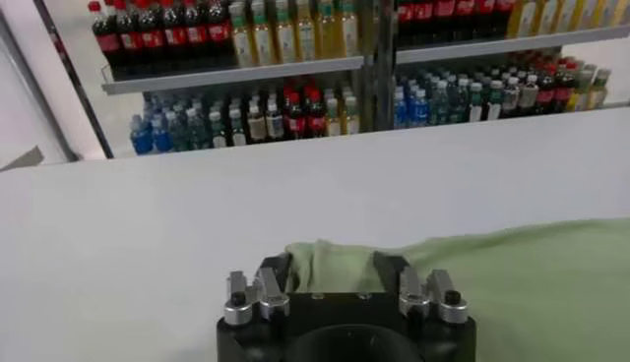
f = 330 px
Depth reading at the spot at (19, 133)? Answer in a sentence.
Looking through the camera, the spot at (19, 133) is about 182 cm away.
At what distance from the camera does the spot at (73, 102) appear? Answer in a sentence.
The spot at (73, 102) lies at roughly 181 cm from the camera.
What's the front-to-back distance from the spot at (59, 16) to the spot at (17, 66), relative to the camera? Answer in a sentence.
Taking the spot at (59, 16) as the reference, the spot at (17, 66) is farther away by 53 cm.
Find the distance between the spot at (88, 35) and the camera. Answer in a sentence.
From the viewpoint of this photo, the spot at (88, 35) is 110 cm away.
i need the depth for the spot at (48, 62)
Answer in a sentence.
The depth of the spot at (48, 62) is 168 cm.
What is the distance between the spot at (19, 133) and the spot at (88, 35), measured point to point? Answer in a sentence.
Measured point to point, the spot at (19, 133) and the spot at (88, 35) are 118 cm apart.
